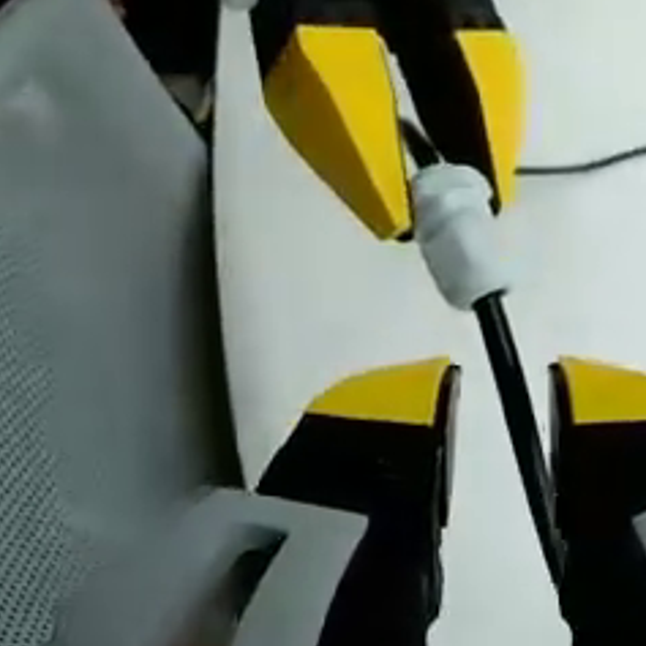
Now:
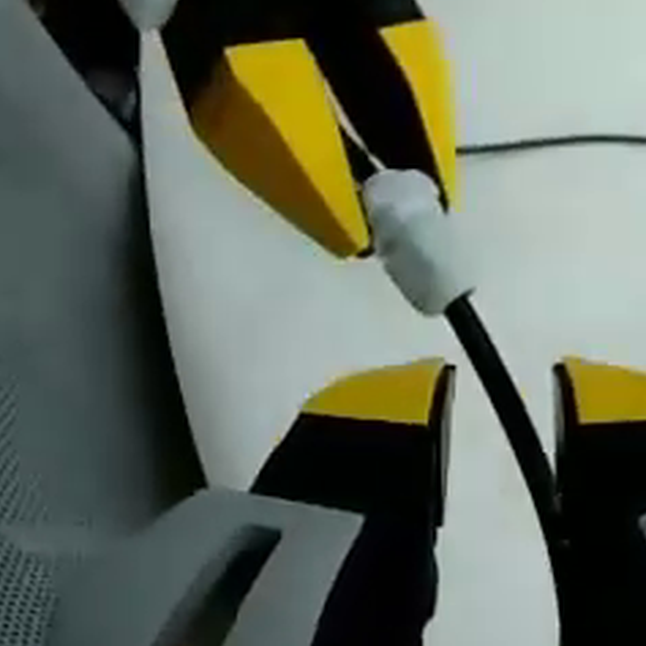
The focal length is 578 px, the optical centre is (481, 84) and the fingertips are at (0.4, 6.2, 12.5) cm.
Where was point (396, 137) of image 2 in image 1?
[459, 135]
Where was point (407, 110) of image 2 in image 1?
[472, 110]
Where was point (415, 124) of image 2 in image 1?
[478, 124]
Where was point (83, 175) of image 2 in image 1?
[151, 168]
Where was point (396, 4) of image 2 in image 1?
[476, 10]
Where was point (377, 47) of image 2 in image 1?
[452, 50]
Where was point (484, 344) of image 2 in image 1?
[505, 341]
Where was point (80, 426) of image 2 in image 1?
[125, 410]
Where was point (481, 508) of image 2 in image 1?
[497, 515]
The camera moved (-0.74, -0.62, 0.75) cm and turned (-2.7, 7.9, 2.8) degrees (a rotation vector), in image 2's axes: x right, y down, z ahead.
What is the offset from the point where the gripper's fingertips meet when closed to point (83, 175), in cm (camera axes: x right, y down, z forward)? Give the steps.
Match in image 1: (151, 168)
Lens distortion: too large to triangulate
Estimated depth ~ 26.4 cm
Right of the camera ~ -22.3 cm
Down from the camera ~ 5.1 cm
From the fingertips = (right, down, depth) - fingertips = (-22.3, 5.1, 26.4) - (0.4, 6.2, 12.5) = (-22.7, -1.1, 13.9) cm
Would closing now pinch that exact spot? no
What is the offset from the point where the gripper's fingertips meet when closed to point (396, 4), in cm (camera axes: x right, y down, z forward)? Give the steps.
Match in image 1: (476, 10)
Lens distortion: small
Corrected for the turn = (476, 10) rotated by (2.7, -7.9, -2.8) degrees = (391, -17)
Disparity in y = -17 - 4 = -21 px
Pixels from centre = -17 - 84 = -101 px
Depth = (focal length * move down - pixels from centre * move ahead) / disparity = (578 * (-0.62) - (-101) * 0.75) / (-21) = (-358.36 - (-75.75)) / (-21) = -282.61 / (-21) = 13.5 cm
Right of the camera = (x - centre x) * depth / focal length = (396 - 481) * 13.5 / 578 = -2.0 cm
Down from the camera = (y - centre y) * depth / focal length = (4 - 84) * 13.5 / 578 = -1.9 cm
From the fingertips = (right, down, depth) - fingertips = (-2.0, -1.9, 13.5) - (0.4, 6.2, 12.5) = (-2.4, -8.1, 1.0) cm
Would closing now pinch that exact spot? no
